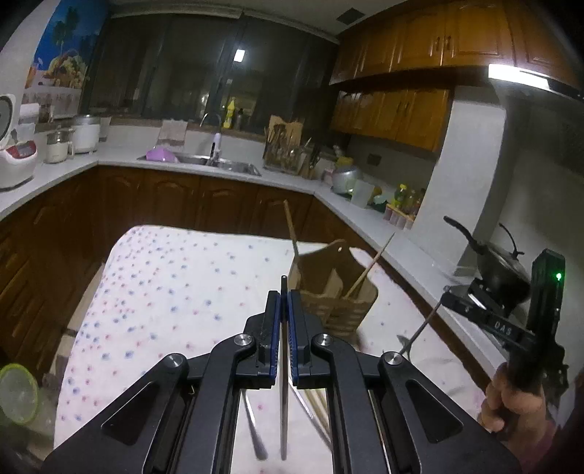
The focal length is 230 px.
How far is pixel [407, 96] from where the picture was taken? About 0.957 m.
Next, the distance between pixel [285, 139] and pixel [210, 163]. Estimated: 0.580 m.
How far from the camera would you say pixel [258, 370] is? I'd estimate 0.064 m.
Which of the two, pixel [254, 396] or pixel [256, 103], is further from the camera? Pixel [256, 103] is the more distant one.
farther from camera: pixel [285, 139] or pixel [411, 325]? Pixel [285, 139] is more distant.
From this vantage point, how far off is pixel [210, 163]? It's 1.477 m away.
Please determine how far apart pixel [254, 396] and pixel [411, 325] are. They're about 0.439 m apart.
